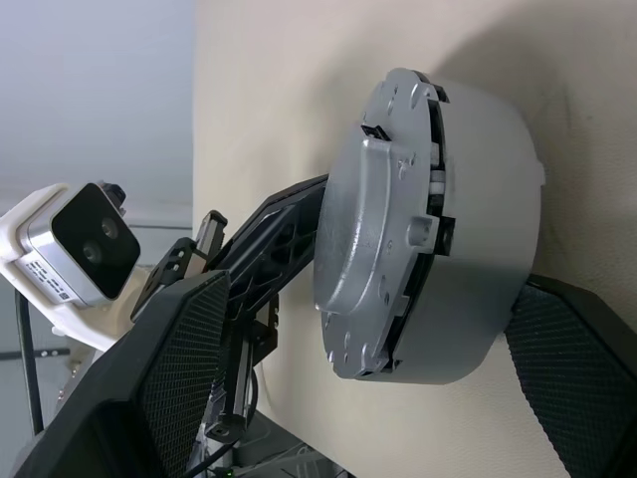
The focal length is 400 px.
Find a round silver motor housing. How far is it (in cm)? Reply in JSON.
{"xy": [430, 223], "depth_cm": 7.5}
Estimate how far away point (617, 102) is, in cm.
9.4
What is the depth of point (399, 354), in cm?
8.4
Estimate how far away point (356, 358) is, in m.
0.092
